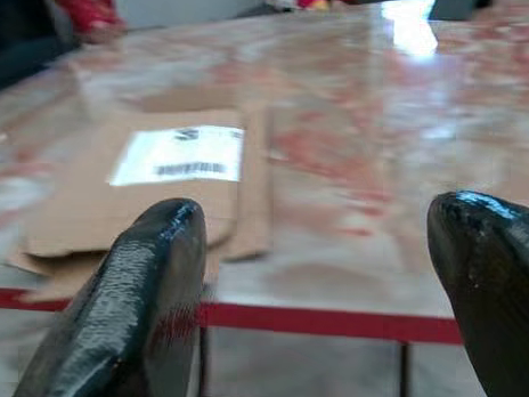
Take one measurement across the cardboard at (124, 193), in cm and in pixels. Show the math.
Real span ≈ 15.7 cm
Edge pixels: (46, 202), (268, 177)
Span in the image = √((268 − 46)² + (202 − 177)²) = 223 px
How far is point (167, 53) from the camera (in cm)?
76.0
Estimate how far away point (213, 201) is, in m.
0.299
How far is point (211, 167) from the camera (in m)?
0.336
